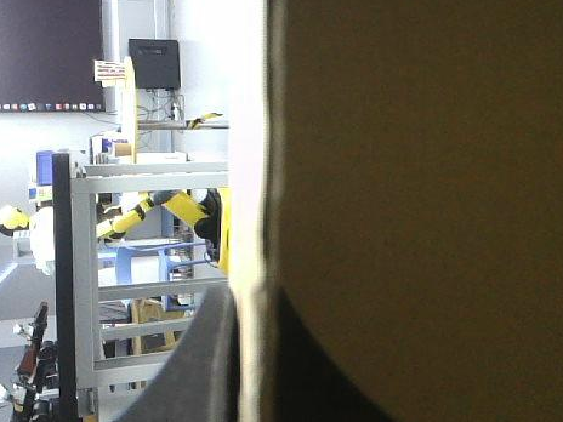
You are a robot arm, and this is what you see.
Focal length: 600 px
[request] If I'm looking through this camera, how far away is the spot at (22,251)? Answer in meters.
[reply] 2.38
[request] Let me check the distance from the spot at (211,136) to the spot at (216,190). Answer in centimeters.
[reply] 76
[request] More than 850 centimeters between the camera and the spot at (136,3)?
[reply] no
